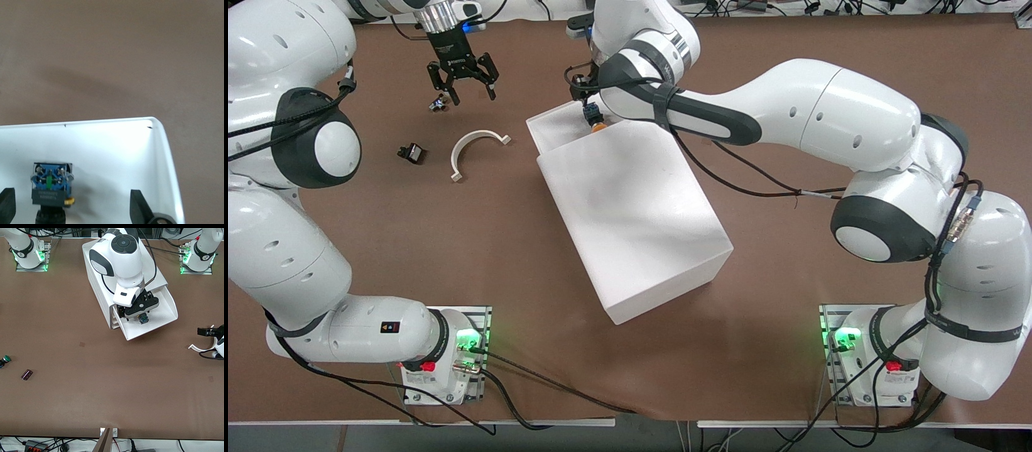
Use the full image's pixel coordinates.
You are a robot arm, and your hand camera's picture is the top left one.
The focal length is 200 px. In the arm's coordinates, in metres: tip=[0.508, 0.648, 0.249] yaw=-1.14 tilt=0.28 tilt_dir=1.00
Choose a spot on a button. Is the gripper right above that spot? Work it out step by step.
Button: at (50, 186)
Spot straight below the gripper: (83, 182)
Gap right in the image: about -0.028 m
Gap up in the image: about 0.001 m
Image right, in the arm's axes = (cos(yaw), sin(yaw)) = (cos(-1.14), sin(-1.14)) = (0.418, -0.909)
Image up, in the arm's axes = (-sin(yaw), cos(yaw)) = (0.909, 0.418)
Move = gap right * image right + gap up * image up = -0.028 * (0.418, -0.909) + 0.001 * (0.909, 0.418) = (-0.011, 0.026) m
Target = tip + move = (0.508, 0.648) + (-0.011, 0.026) = (0.497, 0.674) m
Distance to move = sqrt((-0.011)^2 + 0.026^2) = 0.028 m
Lined up (within 0.02 m)? 0.028 >= 0.02, so no
